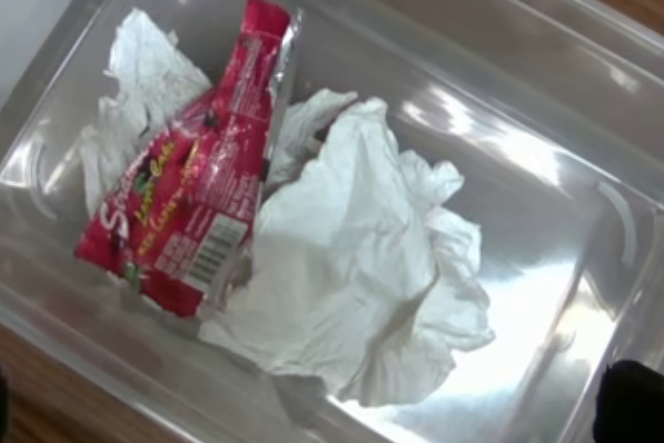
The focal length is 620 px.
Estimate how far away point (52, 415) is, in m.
0.286
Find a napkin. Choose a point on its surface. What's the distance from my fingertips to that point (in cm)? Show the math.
Where the fingertips would meet: at (297, 385), depth ≈ 9.5 cm
Napkin: at (357, 260), depth ≈ 26.5 cm
Forward = object depth - fingertip depth = 26.5 - 9.5 = 17.0 cm
Right of the fingertips ≈ 2.4 cm
Down from the fingertips ≈ 0.7 cm
Distance = √(forward² + right² + down²) = √(17.0² + 2.4² + 0.7²) = 17.2 cm
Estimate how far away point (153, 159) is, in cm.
26.9
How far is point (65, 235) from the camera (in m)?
0.293
